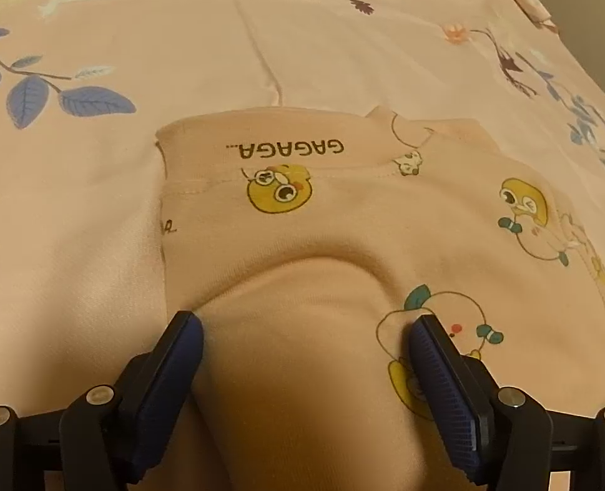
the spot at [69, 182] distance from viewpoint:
5 in
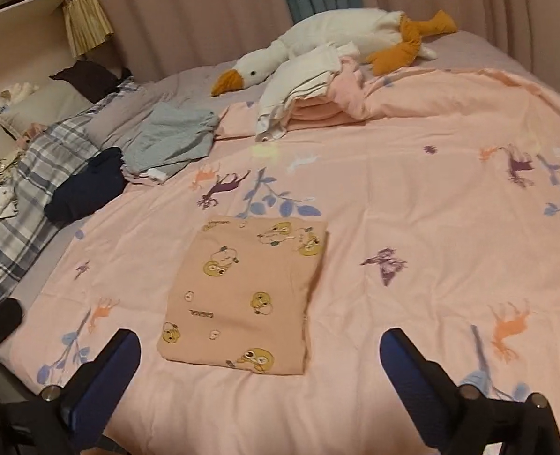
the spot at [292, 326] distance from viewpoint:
12 in
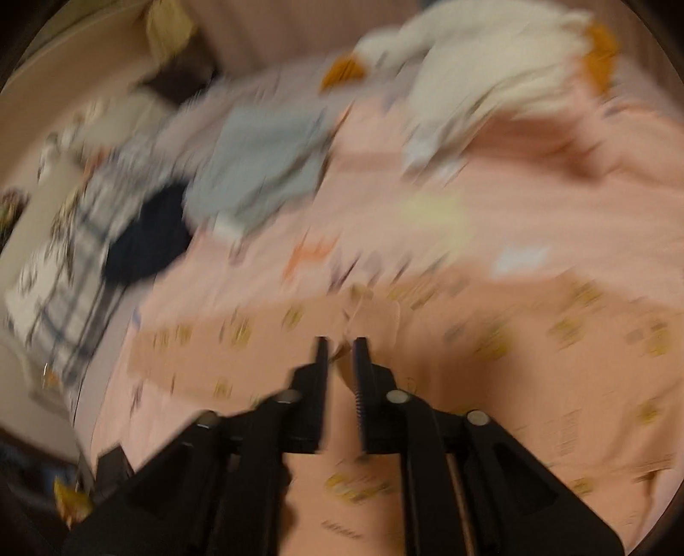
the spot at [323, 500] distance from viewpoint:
6 in
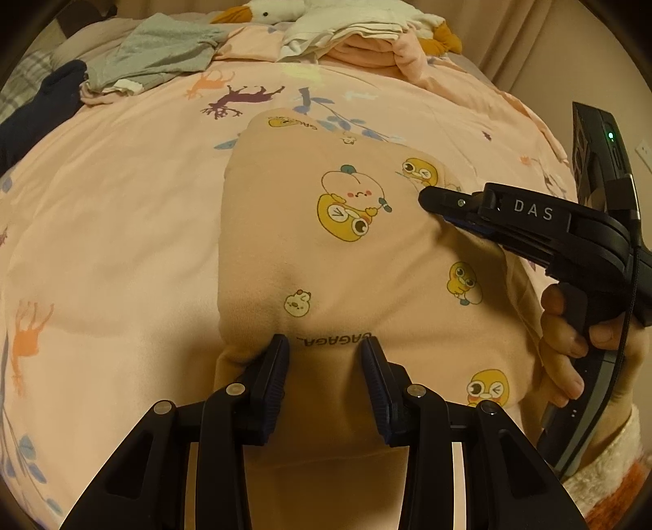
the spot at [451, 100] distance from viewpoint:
16 in
